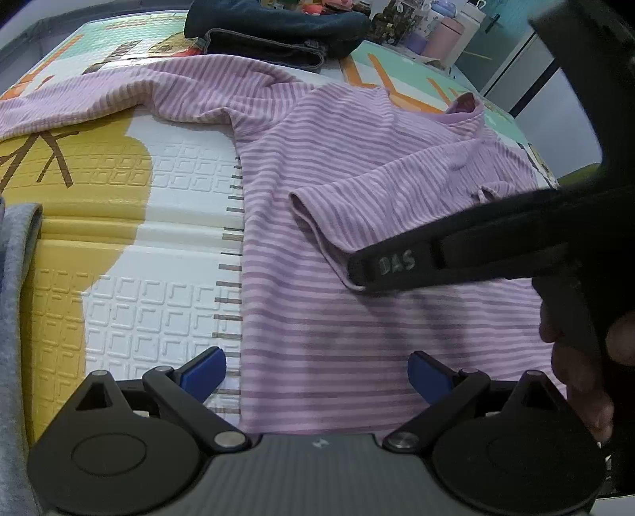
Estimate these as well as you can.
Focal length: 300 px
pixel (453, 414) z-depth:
0.068 meters.
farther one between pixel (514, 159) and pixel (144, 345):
Pixel (514, 159).
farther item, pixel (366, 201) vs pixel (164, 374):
Pixel (366, 201).
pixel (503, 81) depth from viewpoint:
1.369 meters.
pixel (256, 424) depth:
0.137 meters.
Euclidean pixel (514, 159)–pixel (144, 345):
0.491 meters.
